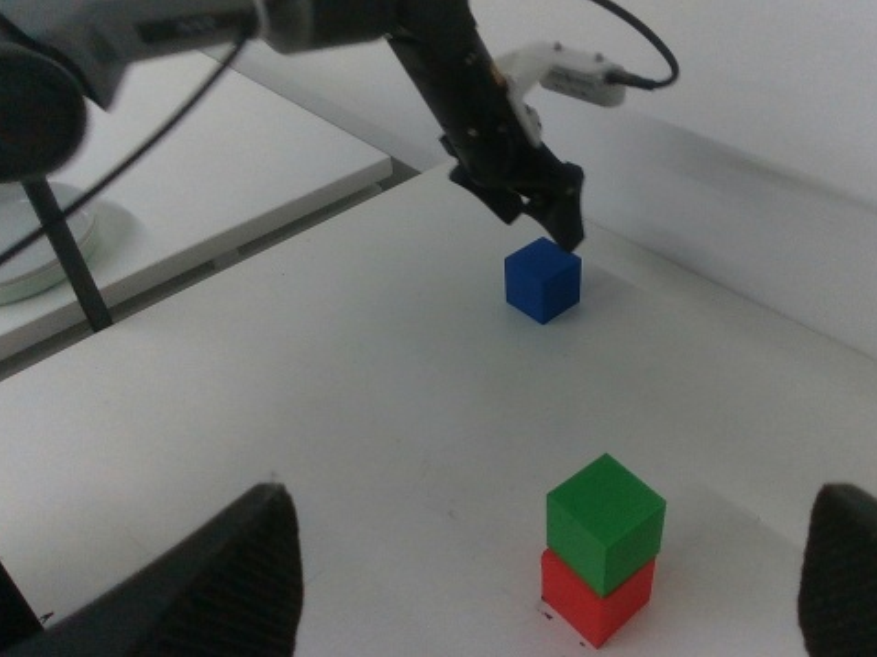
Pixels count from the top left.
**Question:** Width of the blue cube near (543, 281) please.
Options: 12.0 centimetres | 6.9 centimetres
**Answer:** 6.9 centimetres

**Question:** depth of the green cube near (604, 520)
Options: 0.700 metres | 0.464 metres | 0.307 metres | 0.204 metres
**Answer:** 0.464 metres

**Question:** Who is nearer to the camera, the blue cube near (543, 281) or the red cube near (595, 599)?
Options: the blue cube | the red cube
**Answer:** the red cube

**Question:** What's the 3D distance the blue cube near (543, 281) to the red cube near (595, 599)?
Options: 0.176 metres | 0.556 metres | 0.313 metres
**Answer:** 0.313 metres

